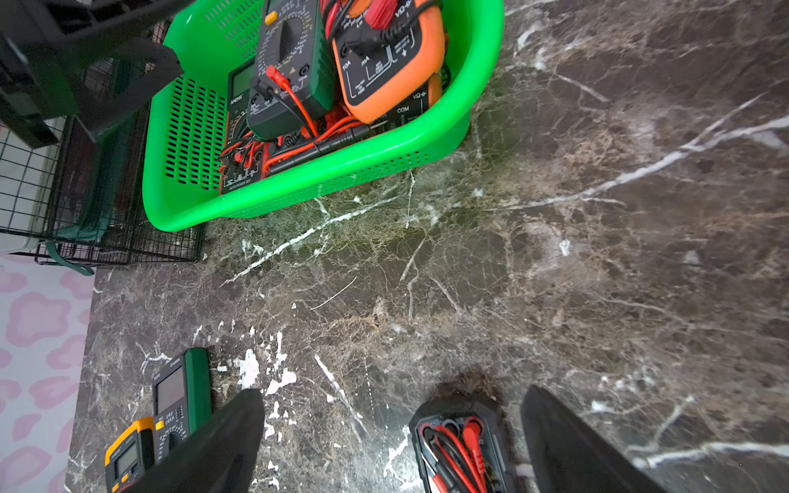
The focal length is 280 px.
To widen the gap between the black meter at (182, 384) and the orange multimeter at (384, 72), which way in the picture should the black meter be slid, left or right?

left

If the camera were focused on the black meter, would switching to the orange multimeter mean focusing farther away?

no

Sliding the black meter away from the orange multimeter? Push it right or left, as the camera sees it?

left

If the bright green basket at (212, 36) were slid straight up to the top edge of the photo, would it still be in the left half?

yes

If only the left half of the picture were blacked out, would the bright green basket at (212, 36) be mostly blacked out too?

yes

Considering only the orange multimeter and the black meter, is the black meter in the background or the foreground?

the background

